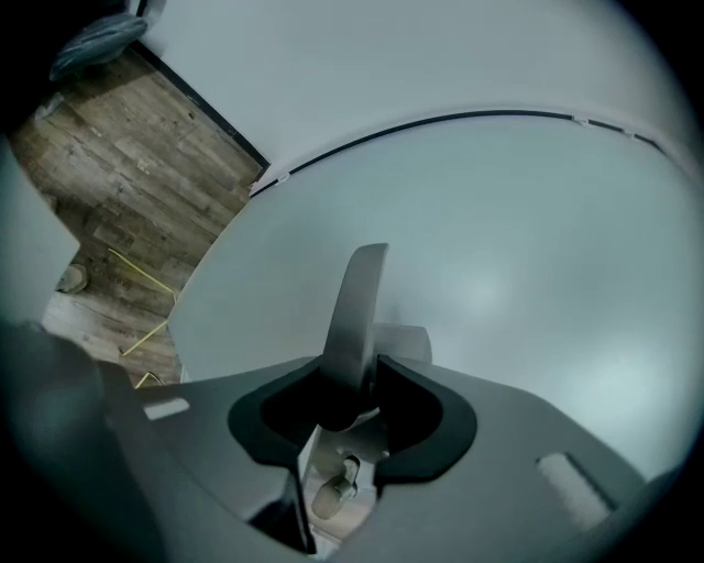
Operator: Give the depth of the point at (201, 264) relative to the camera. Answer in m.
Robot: 0.708 meters
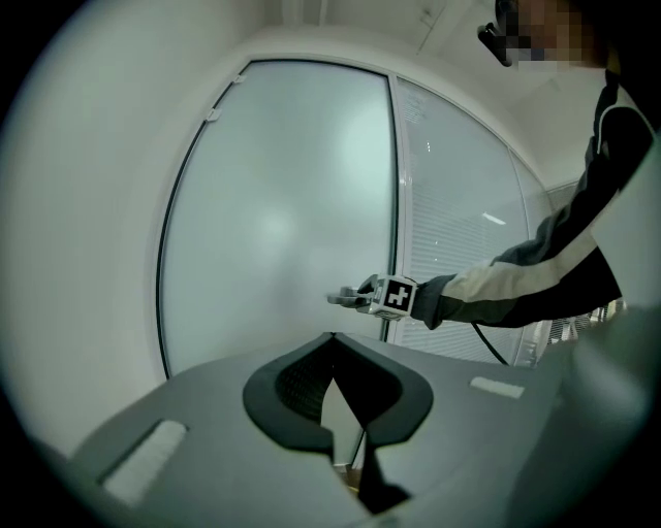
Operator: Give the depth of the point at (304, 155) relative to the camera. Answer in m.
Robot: 0.486 meters
